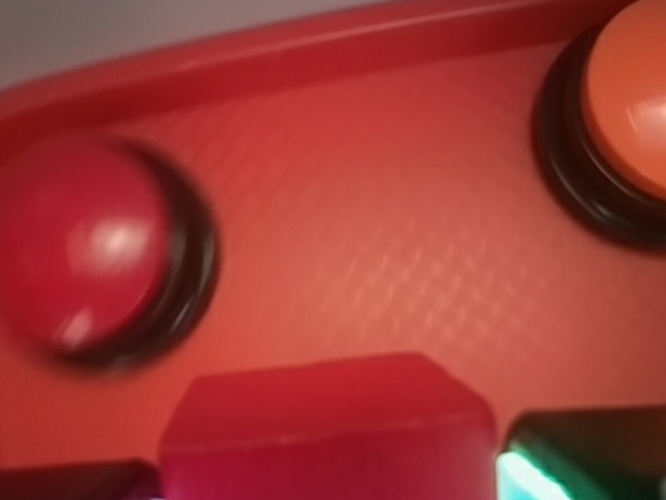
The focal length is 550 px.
- lens-to-point (155, 257) distance: 194 mm
- pixel of the red button: (82, 252)
- point (500, 82) distance from lens: 217 mm
